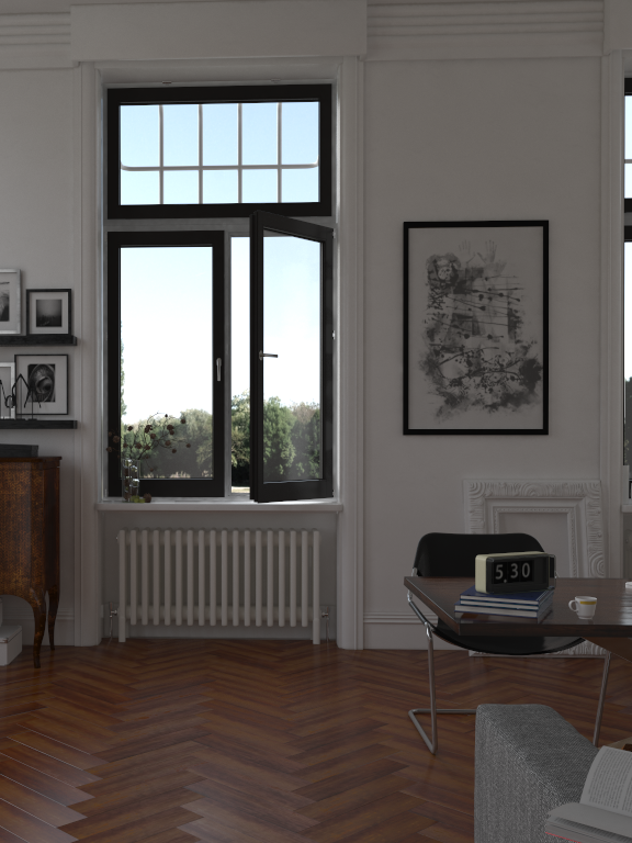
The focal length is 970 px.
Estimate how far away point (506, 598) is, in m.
3.304
